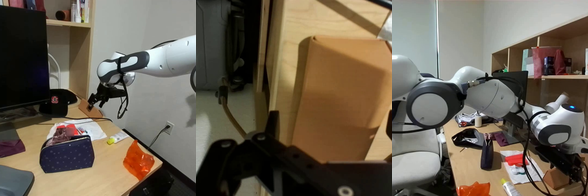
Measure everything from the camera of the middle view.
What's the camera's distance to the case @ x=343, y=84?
Looks like 14.6 cm.
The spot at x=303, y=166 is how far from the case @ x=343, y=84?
Close to 8.0 cm.
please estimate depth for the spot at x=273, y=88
The spot at x=273, y=88 sits about 17.7 cm away.
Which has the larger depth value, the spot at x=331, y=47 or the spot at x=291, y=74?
The farther one is the spot at x=291, y=74.
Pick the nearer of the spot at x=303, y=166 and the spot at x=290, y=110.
The spot at x=303, y=166 is the nearer one.
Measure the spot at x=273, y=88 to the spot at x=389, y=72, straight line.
I get 9.4 cm.
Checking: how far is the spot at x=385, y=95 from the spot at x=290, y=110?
I get 8.8 cm.
